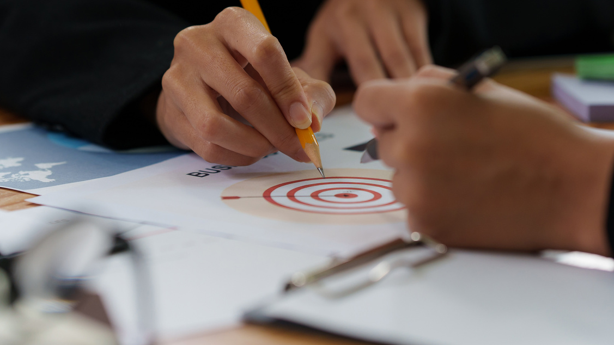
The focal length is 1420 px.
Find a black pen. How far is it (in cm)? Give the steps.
Pixel: (460, 81)
Opposite edges: (362, 156), (502, 50)
Size in the image = √((502 − 362)² + (156 − 50)²) = 176 px
True size ≈ 9.4 cm
Depth = focal length × true size / size in the image = 1420 × 9.4 / 176 = 75.8 cm
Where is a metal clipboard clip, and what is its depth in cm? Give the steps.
Pixel: (369, 266)
Opposite edges: (286, 290), (443, 244)
Size in the image = √((443 − 286)² + (290 − 244)²) = 164 px
True size ≈ 8.3 cm
Depth = focal length × true size / size in the image = 1420 × 8.3 / 164 = 71.9 cm
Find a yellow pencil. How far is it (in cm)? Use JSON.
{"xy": [257, 10], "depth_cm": 99.5}
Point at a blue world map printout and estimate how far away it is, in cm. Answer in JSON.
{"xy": [32, 158], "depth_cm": 94.5}
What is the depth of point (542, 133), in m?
0.758
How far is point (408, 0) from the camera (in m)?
1.144
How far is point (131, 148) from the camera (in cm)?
96.9
